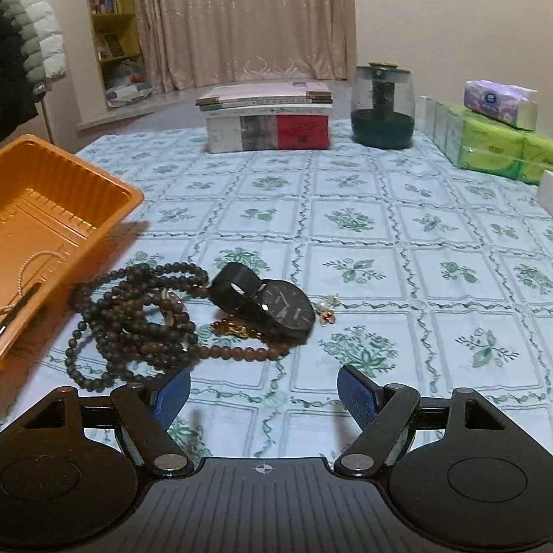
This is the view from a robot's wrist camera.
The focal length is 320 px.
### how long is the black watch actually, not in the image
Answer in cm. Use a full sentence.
Lengthwise, the black watch comes in at around 7.4 cm.

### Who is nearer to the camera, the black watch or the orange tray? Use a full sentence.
Of the two, the black watch and the orange tray, the one nearest the camera is the black watch.

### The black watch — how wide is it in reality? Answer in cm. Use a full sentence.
From the image, the width of the black watch is estimated at 3.5 cm.

